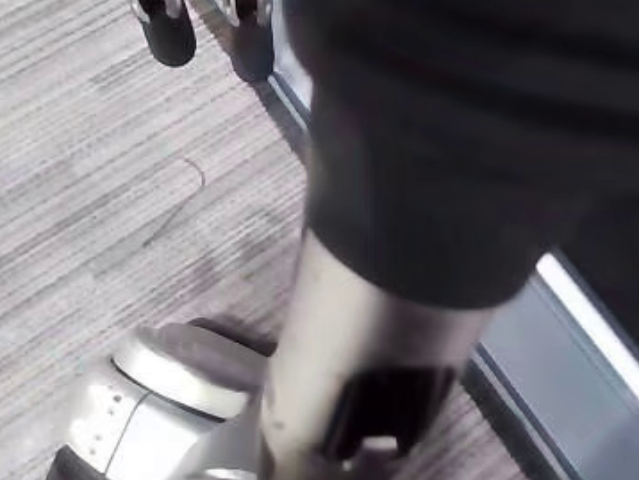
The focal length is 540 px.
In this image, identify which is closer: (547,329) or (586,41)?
(586,41)

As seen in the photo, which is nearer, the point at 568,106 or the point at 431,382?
the point at 568,106

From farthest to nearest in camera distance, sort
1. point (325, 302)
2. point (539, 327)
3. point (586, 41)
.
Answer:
1. point (539, 327)
2. point (325, 302)
3. point (586, 41)

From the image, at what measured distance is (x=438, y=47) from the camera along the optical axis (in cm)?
4.9

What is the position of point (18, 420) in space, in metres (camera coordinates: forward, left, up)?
(0.503, 0.275, -0.164)

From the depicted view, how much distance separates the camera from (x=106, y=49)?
1.827ft

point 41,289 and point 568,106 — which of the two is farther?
point 41,289

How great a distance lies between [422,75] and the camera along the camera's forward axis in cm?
5.0

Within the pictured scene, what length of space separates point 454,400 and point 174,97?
0.424 m

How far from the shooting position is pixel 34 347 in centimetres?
51.2

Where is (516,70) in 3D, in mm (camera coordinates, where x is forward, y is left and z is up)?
(49, -18, 16)

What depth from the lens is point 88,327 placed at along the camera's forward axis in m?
0.519

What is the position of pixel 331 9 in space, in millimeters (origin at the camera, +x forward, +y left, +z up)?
(52, -1, 23)

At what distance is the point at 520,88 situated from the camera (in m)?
0.049

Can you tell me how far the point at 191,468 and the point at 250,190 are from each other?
1.419 ft

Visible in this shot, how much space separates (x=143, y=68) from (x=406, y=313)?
1.842 ft

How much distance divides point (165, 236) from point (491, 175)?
1.683 ft

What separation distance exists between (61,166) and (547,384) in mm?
486

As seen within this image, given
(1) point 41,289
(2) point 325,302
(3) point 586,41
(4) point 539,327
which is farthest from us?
(1) point 41,289

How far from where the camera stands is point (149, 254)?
53.3 centimetres

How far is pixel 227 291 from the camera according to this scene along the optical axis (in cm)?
53.5

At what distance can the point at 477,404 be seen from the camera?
0.555 meters

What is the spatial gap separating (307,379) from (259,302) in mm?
465
